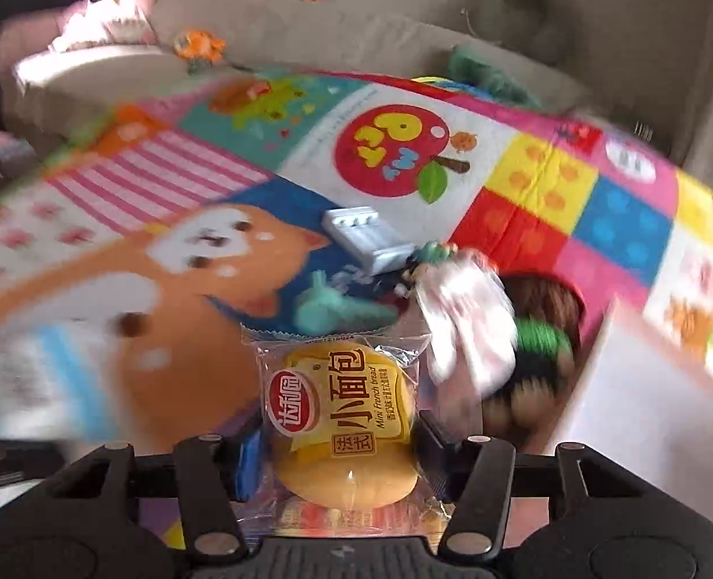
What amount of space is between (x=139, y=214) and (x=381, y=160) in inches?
9.91

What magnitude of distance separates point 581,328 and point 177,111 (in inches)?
22.24

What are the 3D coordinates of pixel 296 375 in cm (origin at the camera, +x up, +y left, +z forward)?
(-2.4, 1.7, 11.9)

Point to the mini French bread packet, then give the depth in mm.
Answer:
(343,423), 113 mm

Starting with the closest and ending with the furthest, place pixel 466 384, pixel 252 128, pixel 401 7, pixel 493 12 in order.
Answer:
1. pixel 466 384
2. pixel 252 128
3. pixel 493 12
4. pixel 401 7

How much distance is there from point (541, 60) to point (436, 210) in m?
0.887

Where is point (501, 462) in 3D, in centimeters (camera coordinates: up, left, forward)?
(-3.6, -3.1, 8.1)

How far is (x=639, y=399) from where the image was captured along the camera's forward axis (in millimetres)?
278

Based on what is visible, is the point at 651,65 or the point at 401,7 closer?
the point at 651,65

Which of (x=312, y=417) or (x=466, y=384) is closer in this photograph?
(x=312, y=417)

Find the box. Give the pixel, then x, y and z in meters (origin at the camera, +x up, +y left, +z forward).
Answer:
[669, 423], at (-0.101, -0.252, 0.263)

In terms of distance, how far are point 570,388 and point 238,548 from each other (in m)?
0.200

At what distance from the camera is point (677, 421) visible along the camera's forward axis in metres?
0.258

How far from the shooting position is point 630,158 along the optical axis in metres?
0.423

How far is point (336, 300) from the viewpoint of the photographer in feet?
0.876

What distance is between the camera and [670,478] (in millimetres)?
235

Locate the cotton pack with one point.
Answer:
(27, 388)

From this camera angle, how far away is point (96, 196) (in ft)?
1.255

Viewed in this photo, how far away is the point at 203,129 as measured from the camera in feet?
1.668

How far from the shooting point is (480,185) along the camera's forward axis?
411 mm
